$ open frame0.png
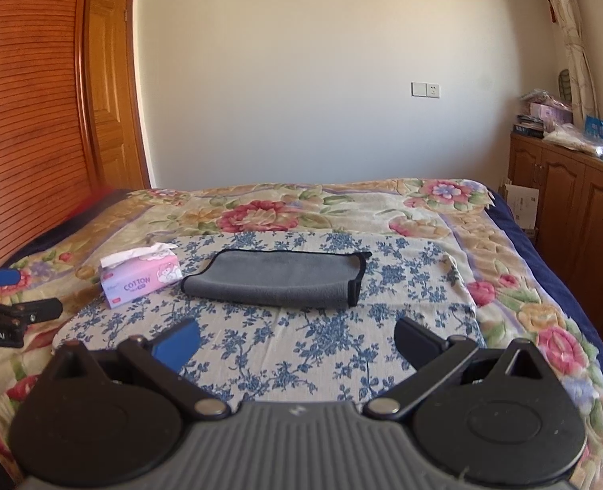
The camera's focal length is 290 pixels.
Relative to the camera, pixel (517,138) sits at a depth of 134.7 cm.
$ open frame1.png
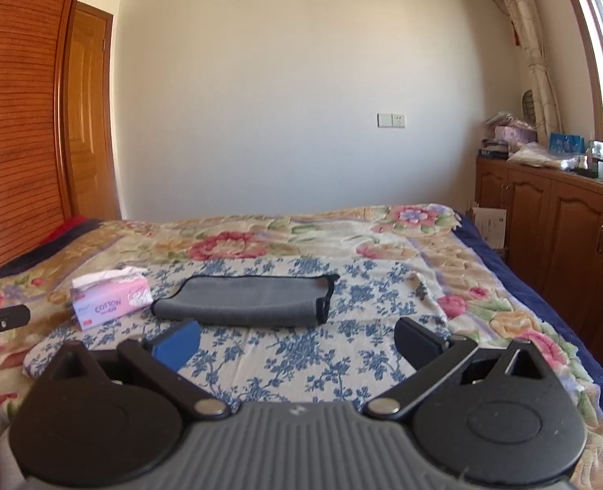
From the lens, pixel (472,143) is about 161.4 cm away.
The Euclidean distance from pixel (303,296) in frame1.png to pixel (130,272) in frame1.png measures 32.1 cm.
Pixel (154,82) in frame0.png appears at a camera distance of 170.5 cm.
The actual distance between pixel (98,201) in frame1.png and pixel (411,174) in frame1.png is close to 211.1 cm.
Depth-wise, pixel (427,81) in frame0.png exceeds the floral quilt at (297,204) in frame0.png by 47.0 cm.
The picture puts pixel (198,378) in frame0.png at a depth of 31.8 cm.
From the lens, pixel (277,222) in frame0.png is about 84.3 cm away.
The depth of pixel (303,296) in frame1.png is 50.5 cm.
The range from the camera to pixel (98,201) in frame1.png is 169.4 cm.
